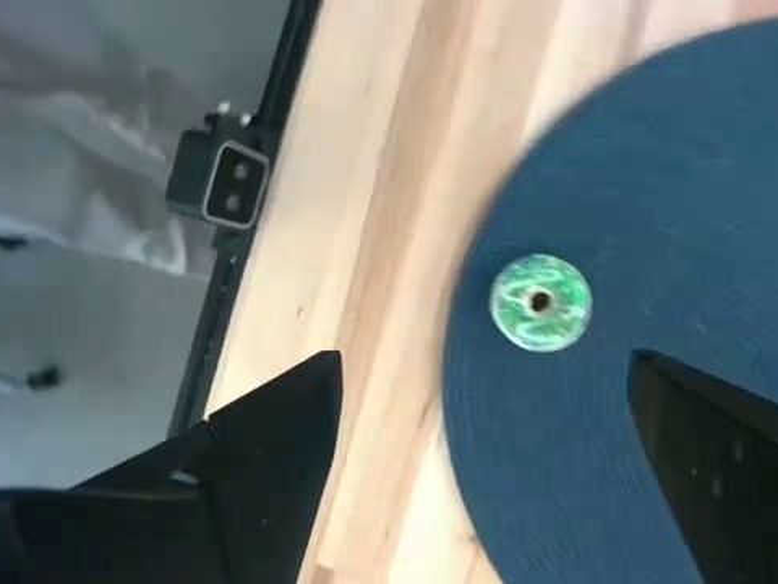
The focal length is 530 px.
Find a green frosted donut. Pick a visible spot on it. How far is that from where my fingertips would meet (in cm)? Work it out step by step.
Where the fingertips would meet: pixel (498, 379), depth ≈ 10.9 cm
Green frosted donut: pixel (542, 292), depth ≈ 27.8 cm
Forward = object depth − fingertip depth = 27.8 − 10.9 = 16.9 cm
Right of the fingertips ≈ 3.9 cm
Down from the fingertips ≈ -1.7 cm
Total distance = √(forward² + right² + down²) = √(16.9² + 3.9² + (-1.7)²) = 17.4 cm
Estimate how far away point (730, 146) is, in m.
0.28
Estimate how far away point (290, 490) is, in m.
0.08
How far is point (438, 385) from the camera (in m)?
0.30
